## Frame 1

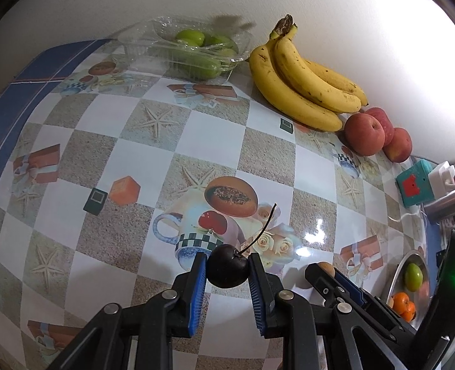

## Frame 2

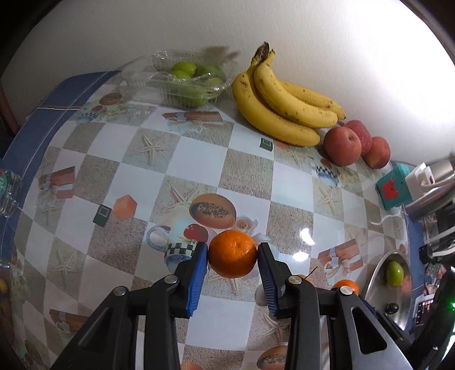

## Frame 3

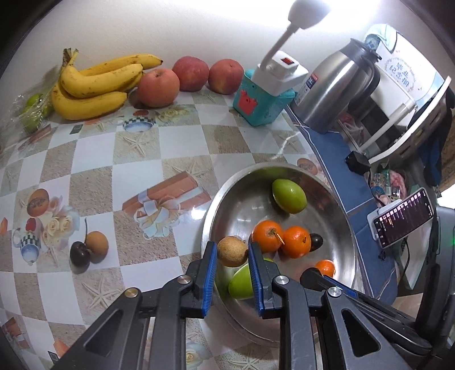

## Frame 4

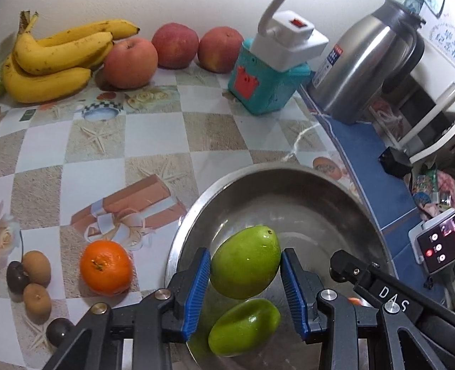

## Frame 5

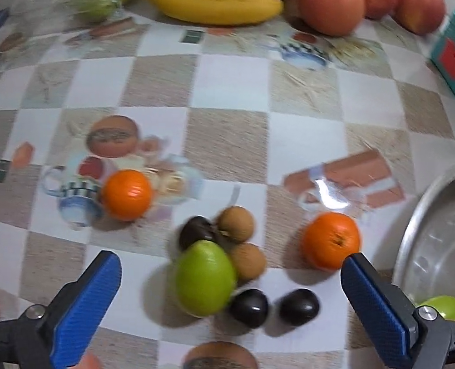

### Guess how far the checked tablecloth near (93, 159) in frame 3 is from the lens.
It's about 17.5 cm away.

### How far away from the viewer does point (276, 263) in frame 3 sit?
Depth: 20.3 cm.

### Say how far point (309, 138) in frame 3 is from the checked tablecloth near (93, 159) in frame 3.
They're about 40.8 cm apart.

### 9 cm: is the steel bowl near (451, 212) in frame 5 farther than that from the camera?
Yes

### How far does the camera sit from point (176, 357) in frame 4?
12.3 cm.

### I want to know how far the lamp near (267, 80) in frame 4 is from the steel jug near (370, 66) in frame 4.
21.2 cm or so.

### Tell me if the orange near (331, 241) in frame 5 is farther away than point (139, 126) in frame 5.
No

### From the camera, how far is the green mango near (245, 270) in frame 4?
About 10.3 cm.

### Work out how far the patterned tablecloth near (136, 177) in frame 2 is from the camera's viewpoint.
19.0 cm or so.

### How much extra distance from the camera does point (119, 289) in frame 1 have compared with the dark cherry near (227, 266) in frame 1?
Depth difference is 2.6 cm.

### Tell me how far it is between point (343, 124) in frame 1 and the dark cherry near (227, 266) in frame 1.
approx 33.3 cm

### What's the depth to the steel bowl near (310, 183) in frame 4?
It's roughly 21.6 cm from the lens.

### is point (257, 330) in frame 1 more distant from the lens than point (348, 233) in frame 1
No

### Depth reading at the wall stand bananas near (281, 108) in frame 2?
It's about 22.4 cm away.

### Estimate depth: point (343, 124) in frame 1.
Point (343, 124) in frame 1 sits about 30.2 cm away.

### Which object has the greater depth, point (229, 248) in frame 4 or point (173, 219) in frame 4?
Point (173, 219) in frame 4 is further away.

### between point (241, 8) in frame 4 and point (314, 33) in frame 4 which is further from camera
Point (241, 8) in frame 4 is farther.

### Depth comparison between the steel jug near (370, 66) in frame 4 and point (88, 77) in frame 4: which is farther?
The steel jug near (370, 66) in frame 4, I'd say.

